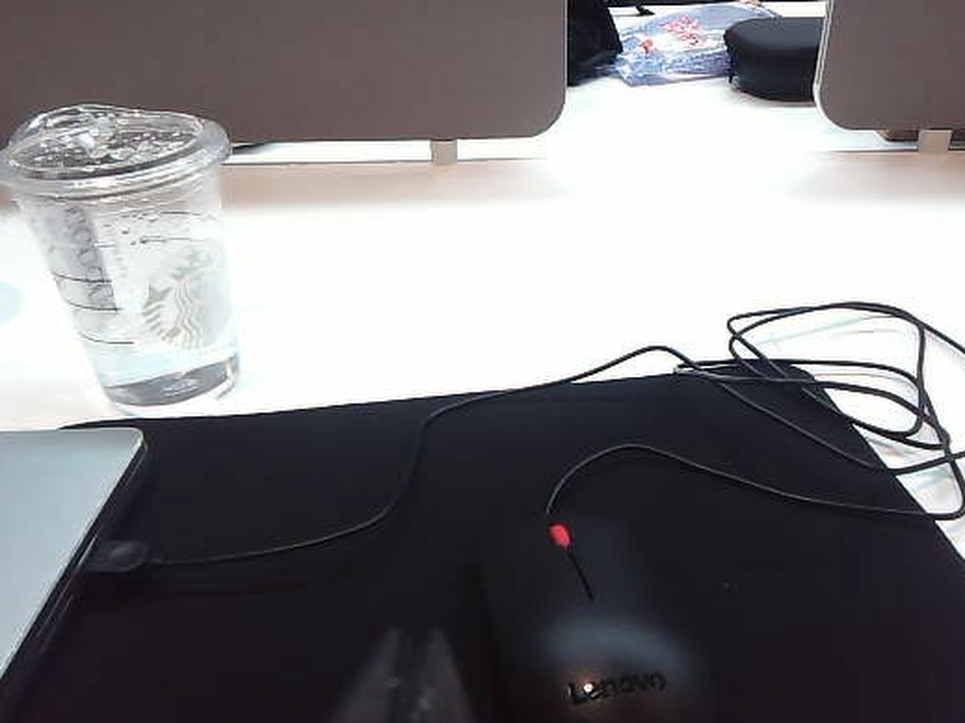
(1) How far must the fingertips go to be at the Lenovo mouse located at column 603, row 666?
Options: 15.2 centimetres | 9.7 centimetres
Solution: 15.2 centimetres
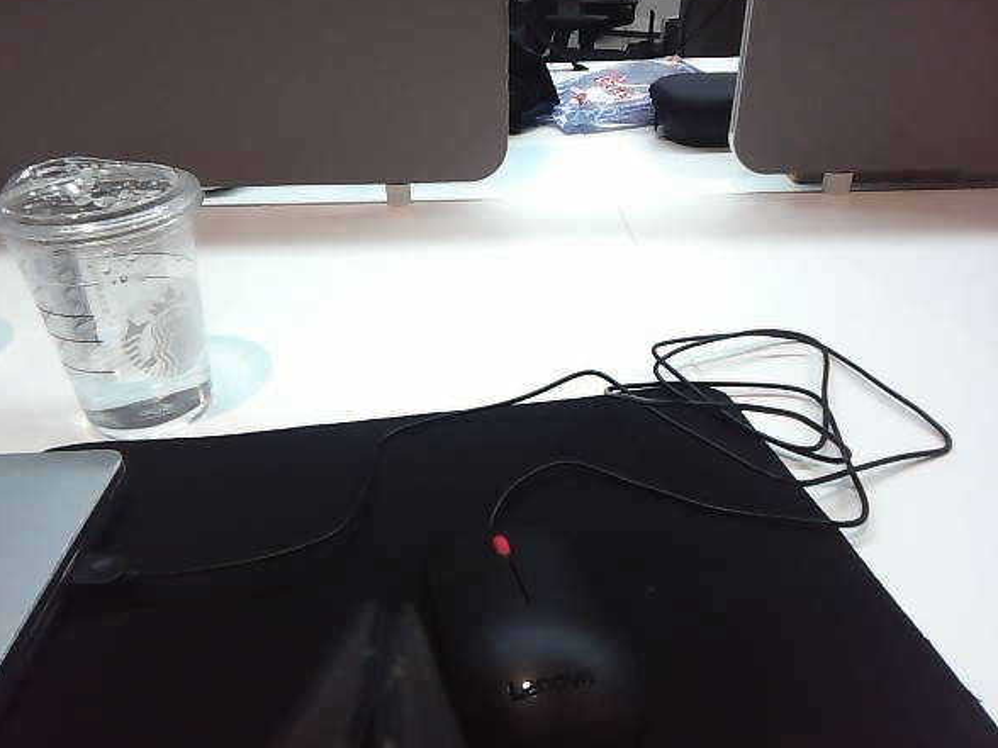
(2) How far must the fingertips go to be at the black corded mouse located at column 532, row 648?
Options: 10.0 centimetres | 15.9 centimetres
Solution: 15.9 centimetres
